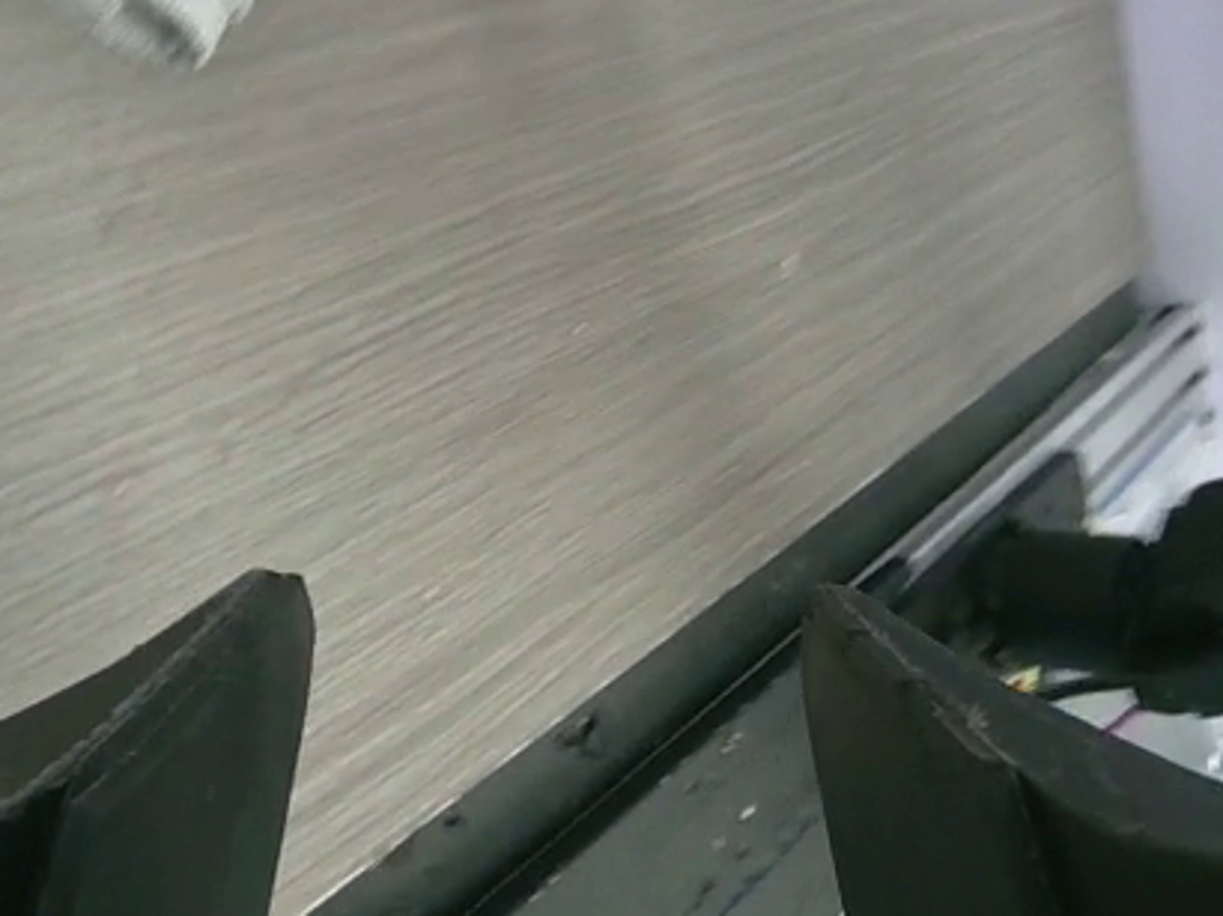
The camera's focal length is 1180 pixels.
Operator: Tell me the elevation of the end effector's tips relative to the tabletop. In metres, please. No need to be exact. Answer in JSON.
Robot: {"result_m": 0.14}
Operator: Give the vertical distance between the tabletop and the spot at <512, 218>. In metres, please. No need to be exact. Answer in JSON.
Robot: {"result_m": 0.00}
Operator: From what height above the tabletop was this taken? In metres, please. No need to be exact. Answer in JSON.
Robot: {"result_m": 0.25}
